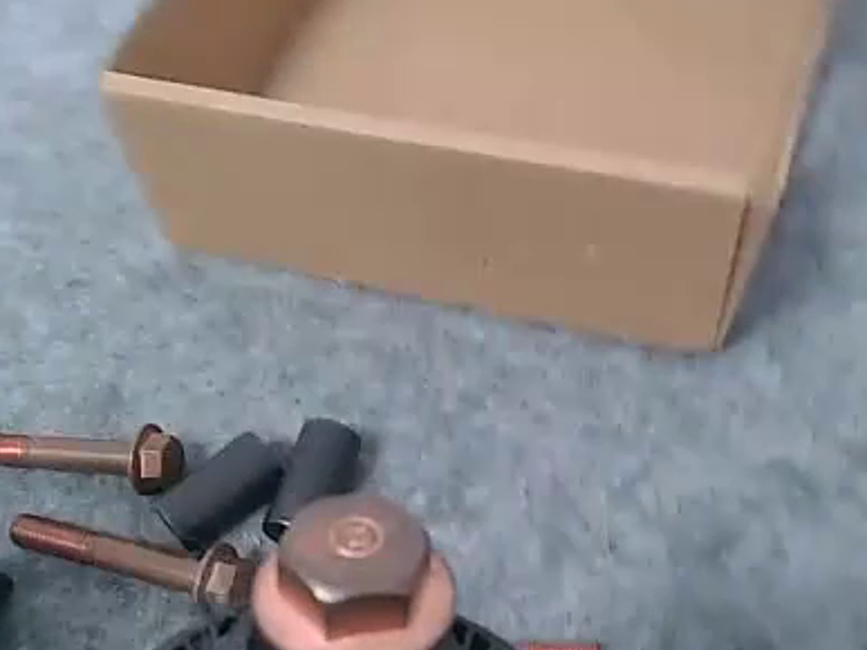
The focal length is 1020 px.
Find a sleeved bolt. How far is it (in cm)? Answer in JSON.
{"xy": [352, 574], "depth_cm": 11.1}
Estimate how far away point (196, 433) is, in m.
0.308
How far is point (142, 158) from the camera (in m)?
0.310
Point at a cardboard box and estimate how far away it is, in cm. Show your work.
Pixel: (455, 214)
Edge pixels: (119, 136), (798, 136)
Apparent size = 798 - 119 = 679 px
Actual size ~ 18.8 cm
Depth = focal length * actual size / apparent size = 1020 * 18.8 / 679 = 28.2 cm
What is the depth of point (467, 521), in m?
0.280
